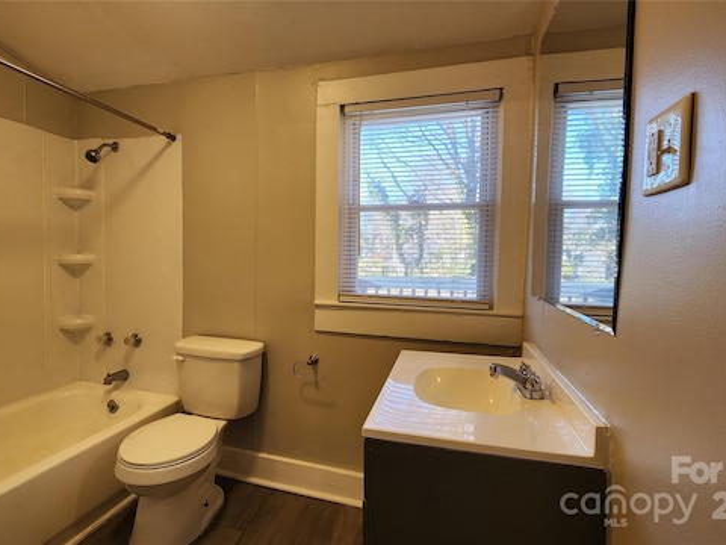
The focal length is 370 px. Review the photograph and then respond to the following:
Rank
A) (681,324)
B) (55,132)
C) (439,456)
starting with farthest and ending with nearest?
(55,132), (439,456), (681,324)

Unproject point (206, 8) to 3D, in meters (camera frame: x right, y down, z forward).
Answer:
(-0.69, -1.15, 1.57)

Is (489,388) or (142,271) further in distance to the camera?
(142,271)

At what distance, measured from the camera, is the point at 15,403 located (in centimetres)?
184

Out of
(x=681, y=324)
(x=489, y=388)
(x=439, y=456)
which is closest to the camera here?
(x=681, y=324)

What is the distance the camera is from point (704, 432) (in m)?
0.55

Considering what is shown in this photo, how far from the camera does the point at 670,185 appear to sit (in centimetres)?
63

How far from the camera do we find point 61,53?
6.10 ft

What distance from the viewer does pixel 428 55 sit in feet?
5.49

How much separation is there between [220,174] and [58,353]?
1.44 metres

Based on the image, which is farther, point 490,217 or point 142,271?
point 142,271

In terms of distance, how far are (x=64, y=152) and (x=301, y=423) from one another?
2092mm

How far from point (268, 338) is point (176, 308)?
59 centimetres

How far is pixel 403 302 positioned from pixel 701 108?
129 cm

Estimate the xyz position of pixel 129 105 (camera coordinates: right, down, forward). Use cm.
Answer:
(-136, -97, 205)

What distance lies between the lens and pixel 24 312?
1902 mm

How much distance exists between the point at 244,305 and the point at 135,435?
0.75m

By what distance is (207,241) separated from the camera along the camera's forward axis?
1.96 meters

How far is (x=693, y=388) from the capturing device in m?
0.57

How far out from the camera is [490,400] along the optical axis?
4.48 ft

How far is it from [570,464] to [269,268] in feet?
4.86

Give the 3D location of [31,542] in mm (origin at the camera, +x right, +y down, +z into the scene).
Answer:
(-1228, 995, 1288)

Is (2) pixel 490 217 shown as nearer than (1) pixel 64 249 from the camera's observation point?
Yes
